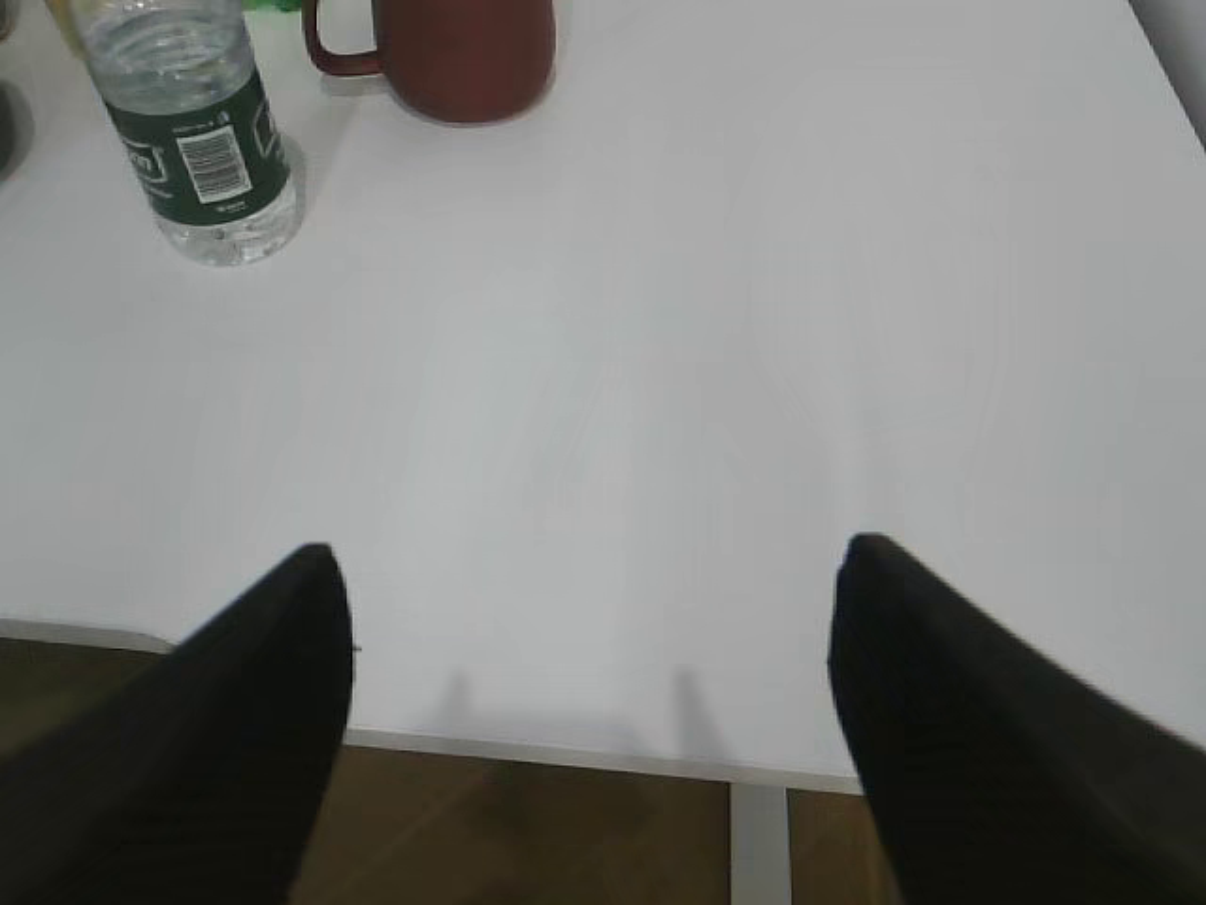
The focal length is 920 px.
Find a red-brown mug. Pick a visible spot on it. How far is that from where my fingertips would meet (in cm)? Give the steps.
Where the fingertips would meet: pixel (598, 612), depth ~ 12.1 cm
Red-brown mug: pixel (466, 61), depth ~ 37.4 cm
Forward = object depth - fingertip depth = 37.4 - 12.1 = 25.3 cm
Right of the fingertips ~ -5.6 cm
Down from the fingertips ~ -16.9 cm
Straight-line distance = sqrt(forward**2 + right**2 + down**2) = sqrt(25.3**2 + (-5.6)**2 + (-16.9)**2) = 30.9 cm
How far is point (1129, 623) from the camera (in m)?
0.262
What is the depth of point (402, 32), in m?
0.368
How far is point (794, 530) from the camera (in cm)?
27.8
